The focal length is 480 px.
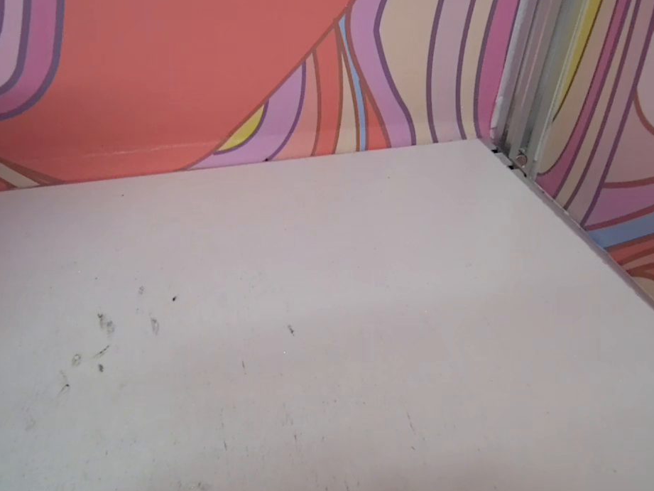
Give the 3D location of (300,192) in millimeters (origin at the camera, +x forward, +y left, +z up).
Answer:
(373, 20, 36)

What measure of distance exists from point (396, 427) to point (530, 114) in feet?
1.12

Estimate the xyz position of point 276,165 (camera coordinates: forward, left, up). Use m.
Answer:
(0.404, 0.042, 0.058)

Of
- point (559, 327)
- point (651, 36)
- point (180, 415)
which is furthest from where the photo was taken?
point (651, 36)

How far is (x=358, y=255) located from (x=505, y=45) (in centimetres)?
25.7

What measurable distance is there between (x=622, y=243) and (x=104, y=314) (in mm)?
381

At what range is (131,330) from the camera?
0.26m

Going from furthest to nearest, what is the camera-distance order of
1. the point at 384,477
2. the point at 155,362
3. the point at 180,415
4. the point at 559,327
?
the point at 559,327, the point at 155,362, the point at 180,415, the point at 384,477

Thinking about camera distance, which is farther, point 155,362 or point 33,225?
point 33,225

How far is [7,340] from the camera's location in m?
0.25

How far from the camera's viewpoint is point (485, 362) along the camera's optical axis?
0.798ft

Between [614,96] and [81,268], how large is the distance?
402mm

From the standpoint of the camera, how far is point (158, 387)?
0.23 m

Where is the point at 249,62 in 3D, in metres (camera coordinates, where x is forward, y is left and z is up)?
(0.407, 0.063, 0.134)

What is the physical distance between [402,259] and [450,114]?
0.21 m

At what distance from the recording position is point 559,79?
437mm

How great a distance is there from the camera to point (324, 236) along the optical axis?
0.33 meters

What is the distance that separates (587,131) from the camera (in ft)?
1.35

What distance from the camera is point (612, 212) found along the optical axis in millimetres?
390

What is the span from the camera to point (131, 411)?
217 mm

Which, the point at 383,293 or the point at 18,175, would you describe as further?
the point at 18,175

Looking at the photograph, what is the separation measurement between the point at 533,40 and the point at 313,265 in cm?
28.5

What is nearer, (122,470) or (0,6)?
(122,470)
